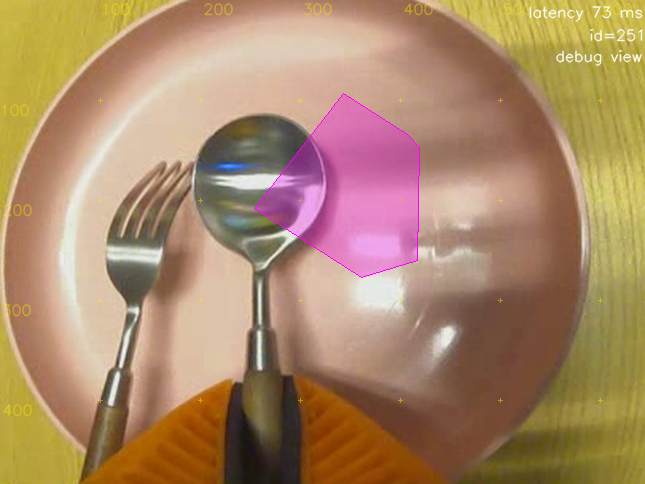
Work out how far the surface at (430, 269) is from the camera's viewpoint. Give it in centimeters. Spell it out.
sixteen centimetres
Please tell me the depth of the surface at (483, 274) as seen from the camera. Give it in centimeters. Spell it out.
fifteen centimetres
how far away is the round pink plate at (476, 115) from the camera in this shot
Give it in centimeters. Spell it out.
sixteen centimetres
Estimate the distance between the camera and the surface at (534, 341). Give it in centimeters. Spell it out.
fourteen centimetres
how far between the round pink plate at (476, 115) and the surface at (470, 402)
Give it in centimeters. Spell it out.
ten centimetres
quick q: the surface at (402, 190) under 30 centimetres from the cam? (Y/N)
Y
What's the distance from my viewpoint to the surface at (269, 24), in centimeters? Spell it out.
eighteen centimetres
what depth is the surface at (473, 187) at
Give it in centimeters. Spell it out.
sixteen centimetres
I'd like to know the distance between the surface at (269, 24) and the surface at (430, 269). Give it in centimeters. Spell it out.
twelve centimetres
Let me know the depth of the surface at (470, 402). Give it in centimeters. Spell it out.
fifteen centimetres
